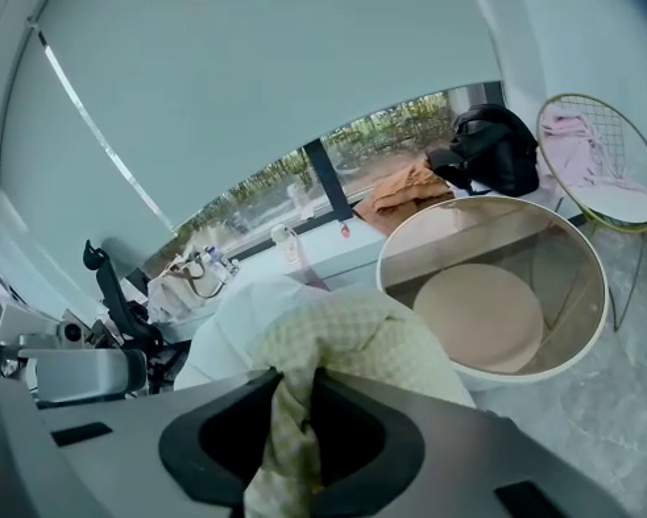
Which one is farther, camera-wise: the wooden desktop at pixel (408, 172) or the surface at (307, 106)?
I don't see any wooden desktop in this image.
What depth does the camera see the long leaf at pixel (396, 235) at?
I'd need a view that shows the long leaf, and this one doesn't.
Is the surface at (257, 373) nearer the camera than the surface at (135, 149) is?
yes
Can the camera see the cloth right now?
yes
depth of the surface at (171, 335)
In this image, the depth of the surface at (171, 335) is roughly 123.6 cm.
